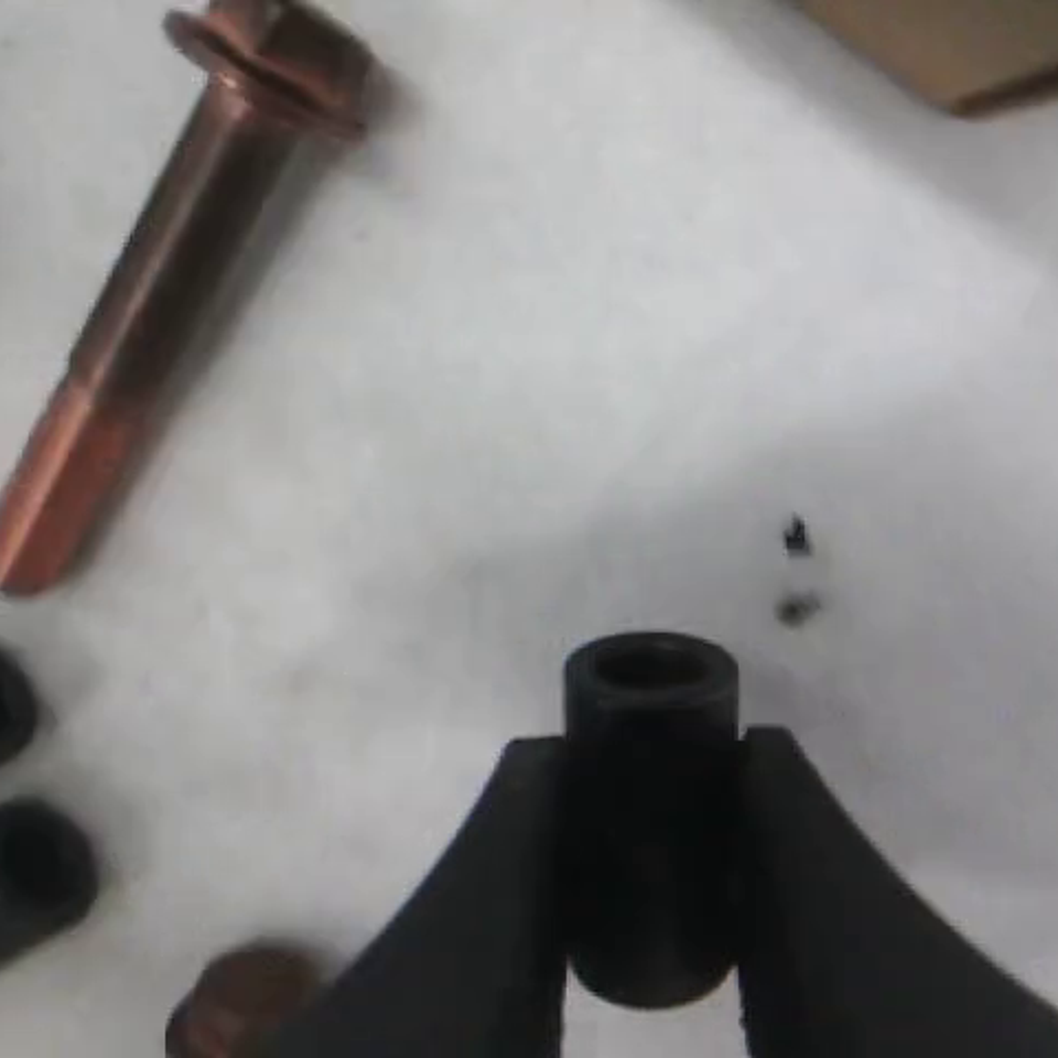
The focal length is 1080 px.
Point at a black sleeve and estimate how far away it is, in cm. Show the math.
Pixel: (653, 849)
Edges: (638, 1008), (655, 634)
Size in the image = sqrt((655 - 638)^2 + (1008 - 634)^2) = 374 px
Physical size: about 3.6 cm
Distance from the camera = focal length * physical size / size in the image = 1080 * 3.6 / 374 = 10.4 cm
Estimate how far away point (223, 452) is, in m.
0.122
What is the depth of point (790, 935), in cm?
8.1
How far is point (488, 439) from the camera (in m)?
0.122
